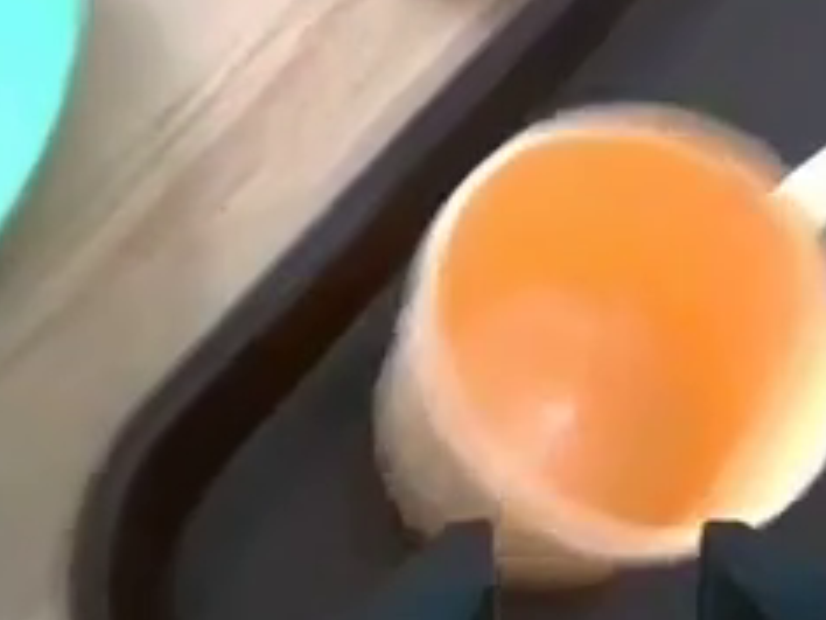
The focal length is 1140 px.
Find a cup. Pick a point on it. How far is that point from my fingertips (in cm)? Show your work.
Where the fingertips would meet: pixel (613, 582), depth: about 11.0 cm
Cup: pixel (628, 362), depth: about 29.4 cm
Ahead = object depth - fingertip depth = 29.4 - 11.0 = 18.4 cm
Right of the fingertips: about 2.1 cm
Down from the fingertips: about -2.5 cm
Total distance = sqrt(ahead^2 + right^2 + down^2) = sqrt(18.4^2 + 2.1^2 + (-2.5)^2) = 18.7 cm
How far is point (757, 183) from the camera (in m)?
0.225
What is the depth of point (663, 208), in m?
0.244
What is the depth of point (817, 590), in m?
0.089
